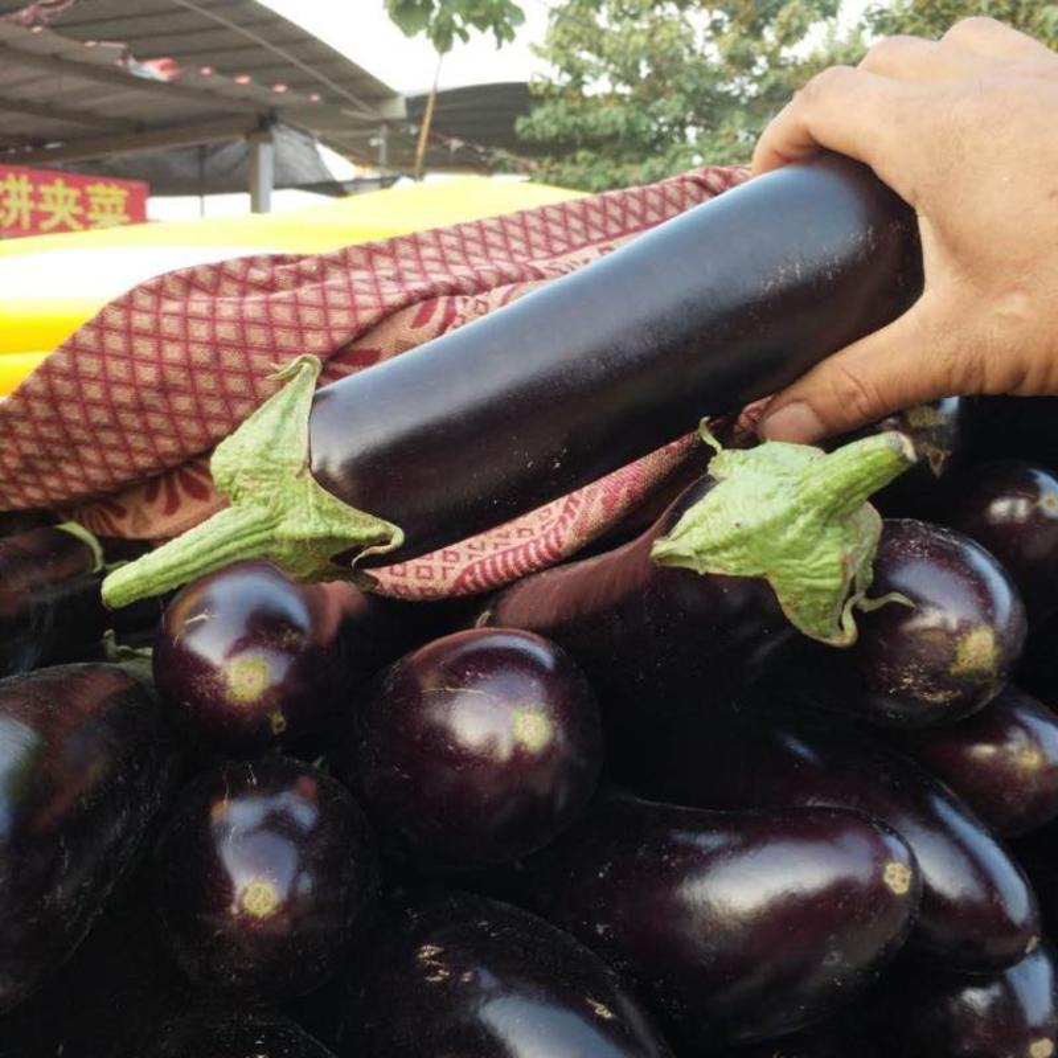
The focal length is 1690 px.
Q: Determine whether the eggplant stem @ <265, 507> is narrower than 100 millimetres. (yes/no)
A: yes
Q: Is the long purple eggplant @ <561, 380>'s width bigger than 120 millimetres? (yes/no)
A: no
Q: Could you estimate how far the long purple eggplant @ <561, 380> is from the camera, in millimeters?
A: Around 546 millimetres.
